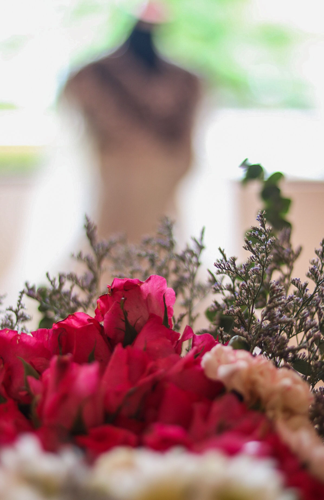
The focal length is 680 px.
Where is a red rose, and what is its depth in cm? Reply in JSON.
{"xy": [133, 306], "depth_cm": 41.5}
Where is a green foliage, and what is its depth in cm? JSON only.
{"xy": [269, 194], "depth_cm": 58.5}
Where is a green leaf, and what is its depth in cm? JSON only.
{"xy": [128, 327], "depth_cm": 40.7}
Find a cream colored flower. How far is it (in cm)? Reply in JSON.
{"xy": [260, 383], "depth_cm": 35.9}
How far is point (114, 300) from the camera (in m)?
0.41
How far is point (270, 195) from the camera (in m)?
0.59
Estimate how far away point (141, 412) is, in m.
0.36
